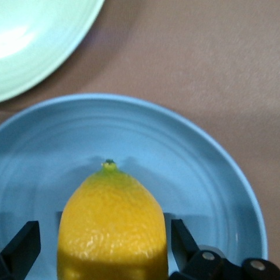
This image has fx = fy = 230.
Relative to the jaws and in their own frame, the lemon at <112, 221> is 1 centimeter right, 3 centimeters up and 6 centimeters back.
The planar move that aligns the end effector with the blue plate at <107, 133> is 0 centimeters right and 7 centimeters up.
